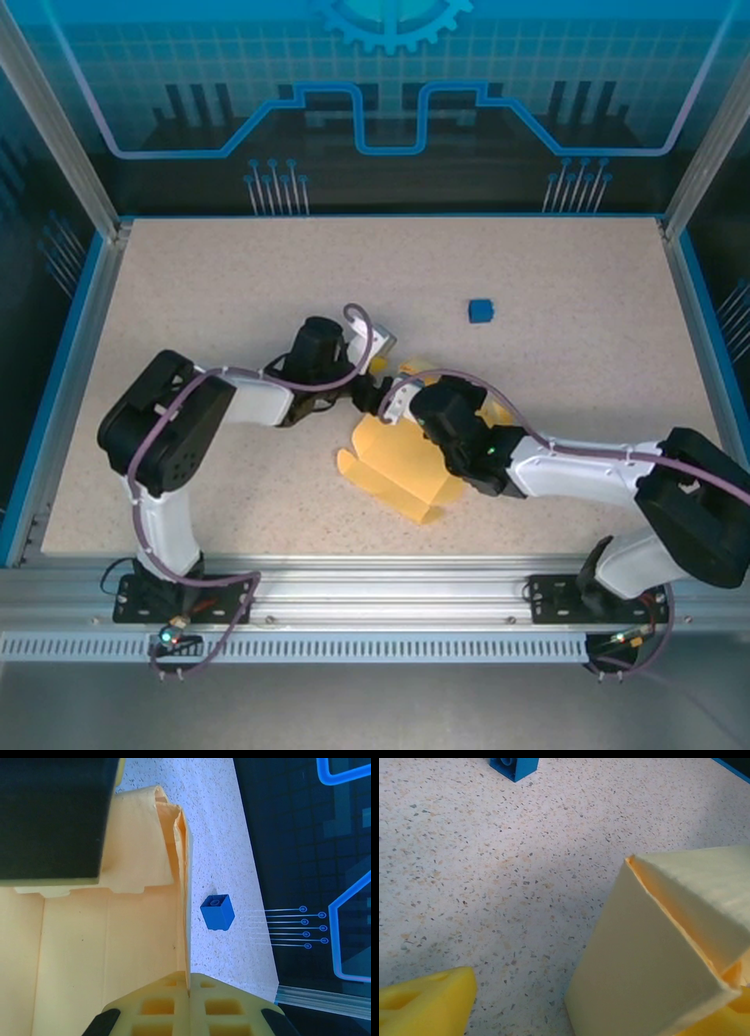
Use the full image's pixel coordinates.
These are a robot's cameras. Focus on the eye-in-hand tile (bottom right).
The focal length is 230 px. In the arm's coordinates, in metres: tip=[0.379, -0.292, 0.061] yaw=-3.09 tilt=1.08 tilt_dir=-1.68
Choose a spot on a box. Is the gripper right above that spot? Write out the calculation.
Box: at (651, 955)
Going straight down, the gripper lands at: (543, 998)
Offset right in the picture ≈ 0.013 m
Offset up in the picture ≈ -0.002 m
Picture right, in the arm's axes = (cos(yaw), sin(yaw)) = (cos(-3.09), sin(-3.09)) = (-0.999, -0.052)
Picture up, in the arm's axes = (-sin(yaw), cos(yaw)) = (0.052, -0.999)
Move = offset right × picture right + offset up × picture up = 0.013 × (-0.999, -0.052) + (-0.002) × (0.052, -0.999) = (-0.013, 0.001) m
Goal = tip + move = (0.379, -0.292) + (-0.013, 0.001) = (0.366, -0.291) m
Length of the move = √((-0.013)² + 0.001²) = 0.013 m
Lined up (within 0.02 m)? 0.013 < 0.02, so yes
